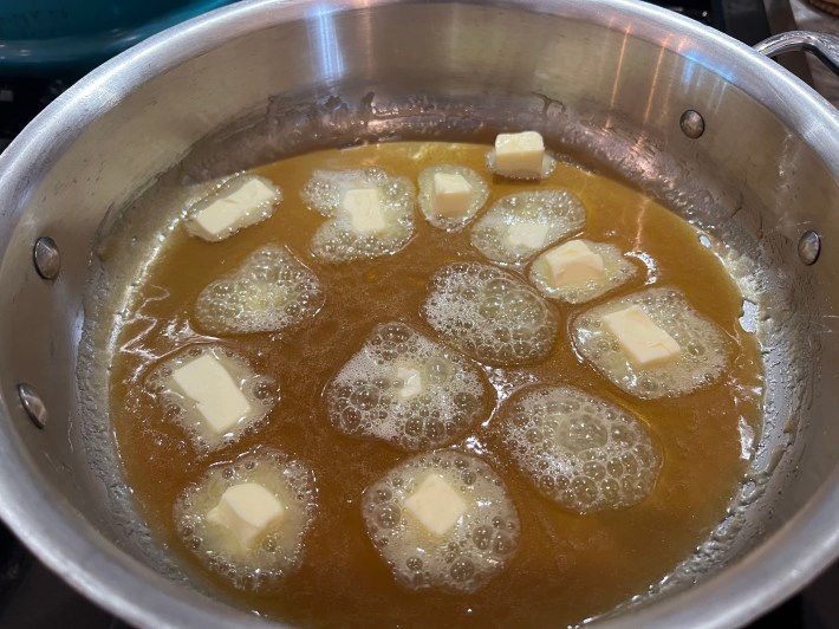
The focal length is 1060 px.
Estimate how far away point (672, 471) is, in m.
0.426
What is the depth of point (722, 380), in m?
0.454
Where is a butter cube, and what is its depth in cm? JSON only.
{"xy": [234, 209], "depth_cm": 50.6}
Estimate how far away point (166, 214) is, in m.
0.517
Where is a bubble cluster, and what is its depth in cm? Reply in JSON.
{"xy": [407, 390], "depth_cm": 44.2}
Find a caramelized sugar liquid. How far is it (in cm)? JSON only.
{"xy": [343, 464], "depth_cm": 42.6}
